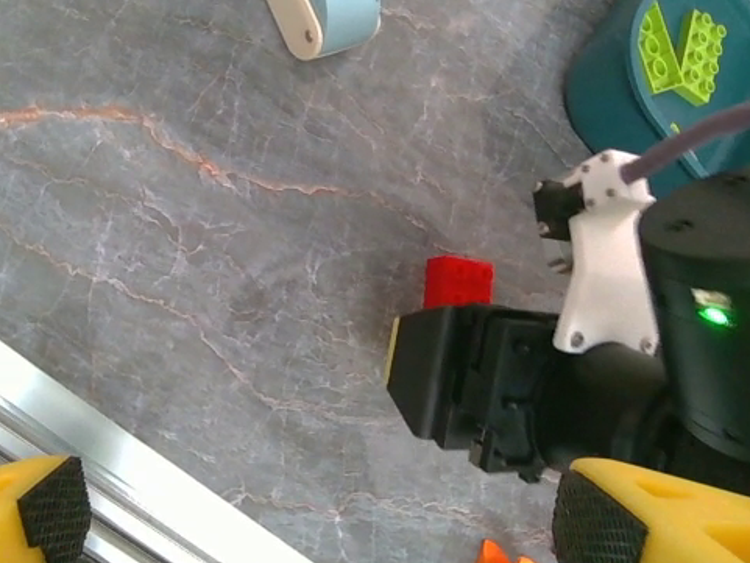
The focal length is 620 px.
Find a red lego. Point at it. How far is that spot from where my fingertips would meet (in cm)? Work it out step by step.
Where the fingertips would meet: pixel (321, 487), depth ≈ 9.4 cm
Red lego: pixel (457, 281), depth ≈ 33.0 cm
Forward = object depth - fingertip depth = 33.0 - 9.4 = 23.6 cm
Right of the fingertips ≈ 7.6 cm
Down from the fingertips ≈ -2.3 cm
Distance = √(forward² + right² + down²) = √(23.6² + 7.6² + (-2.3)²) = 24.9 cm
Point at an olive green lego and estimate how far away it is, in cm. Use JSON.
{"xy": [700, 52], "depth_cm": 43.4}
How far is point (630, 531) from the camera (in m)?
0.07
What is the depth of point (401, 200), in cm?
34.5
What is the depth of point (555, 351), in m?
0.23
